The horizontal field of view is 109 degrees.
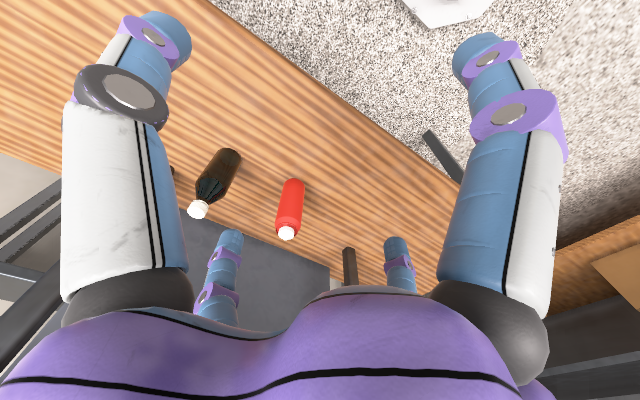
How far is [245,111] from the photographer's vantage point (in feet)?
1.67

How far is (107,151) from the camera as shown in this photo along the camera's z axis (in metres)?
0.06

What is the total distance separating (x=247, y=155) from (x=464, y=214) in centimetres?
57.7

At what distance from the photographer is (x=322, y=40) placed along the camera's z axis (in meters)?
1.12

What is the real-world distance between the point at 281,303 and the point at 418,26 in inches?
52.25

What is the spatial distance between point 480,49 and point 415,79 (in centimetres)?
134.1

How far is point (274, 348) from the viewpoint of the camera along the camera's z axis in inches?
1.59

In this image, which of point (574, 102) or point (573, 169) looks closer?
point (574, 102)

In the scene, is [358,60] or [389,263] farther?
[358,60]

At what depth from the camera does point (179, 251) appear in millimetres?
58

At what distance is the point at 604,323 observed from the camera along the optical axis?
1.93 meters

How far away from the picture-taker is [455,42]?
111.7 centimetres

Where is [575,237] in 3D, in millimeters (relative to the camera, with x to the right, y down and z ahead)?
(2265, 333, 2034)

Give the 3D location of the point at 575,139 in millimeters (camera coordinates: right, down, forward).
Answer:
(1595, -378, 1432)

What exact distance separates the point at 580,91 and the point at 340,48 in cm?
133.2

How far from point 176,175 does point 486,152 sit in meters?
0.71

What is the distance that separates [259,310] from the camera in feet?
2.13

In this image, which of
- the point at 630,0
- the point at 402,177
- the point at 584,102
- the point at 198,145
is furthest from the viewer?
the point at 584,102

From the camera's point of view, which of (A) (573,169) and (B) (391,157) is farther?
(A) (573,169)

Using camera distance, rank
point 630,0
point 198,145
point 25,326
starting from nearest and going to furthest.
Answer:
point 25,326 < point 198,145 < point 630,0

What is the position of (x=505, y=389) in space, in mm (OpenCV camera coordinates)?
(22, 22, 27)

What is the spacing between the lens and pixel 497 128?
71 millimetres

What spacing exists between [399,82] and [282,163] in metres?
0.99
